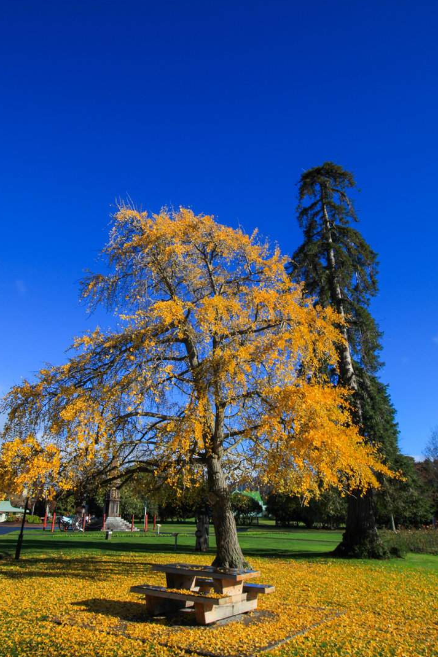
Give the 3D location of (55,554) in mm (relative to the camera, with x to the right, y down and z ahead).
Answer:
(-6957, 9621, 19291)

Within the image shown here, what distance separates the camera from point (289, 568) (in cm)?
1586

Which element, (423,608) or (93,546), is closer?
(423,608)

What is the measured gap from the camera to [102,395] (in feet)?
38.9

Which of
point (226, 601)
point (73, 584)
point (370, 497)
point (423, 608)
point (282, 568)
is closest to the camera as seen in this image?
point (226, 601)

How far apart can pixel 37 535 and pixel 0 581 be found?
22.0 metres

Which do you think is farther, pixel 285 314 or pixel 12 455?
pixel 285 314

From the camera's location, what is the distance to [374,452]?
1411 cm

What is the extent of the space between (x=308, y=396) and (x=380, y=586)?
244 inches

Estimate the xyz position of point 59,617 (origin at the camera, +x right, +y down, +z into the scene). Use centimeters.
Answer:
(-293, 531, 835)

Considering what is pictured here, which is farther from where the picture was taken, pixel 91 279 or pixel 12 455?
pixel 91 279

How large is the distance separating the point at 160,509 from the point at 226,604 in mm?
51165

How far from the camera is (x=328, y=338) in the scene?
12.9 m

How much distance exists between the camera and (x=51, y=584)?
12038mm

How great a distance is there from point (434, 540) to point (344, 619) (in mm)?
18231

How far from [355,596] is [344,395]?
202 inches

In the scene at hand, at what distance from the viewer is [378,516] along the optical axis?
39.1 metres

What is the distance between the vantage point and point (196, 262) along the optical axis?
14.5 m

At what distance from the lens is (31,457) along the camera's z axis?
1035 cm

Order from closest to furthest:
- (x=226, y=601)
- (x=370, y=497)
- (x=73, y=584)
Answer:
(x=226, y=601)
(x=73, y=584)
(x=370, y=497)

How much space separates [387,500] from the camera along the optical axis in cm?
2025

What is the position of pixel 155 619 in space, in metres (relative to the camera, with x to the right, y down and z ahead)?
(-1.19, 5.42, 8.50)

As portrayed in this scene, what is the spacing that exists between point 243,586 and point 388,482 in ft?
45.7
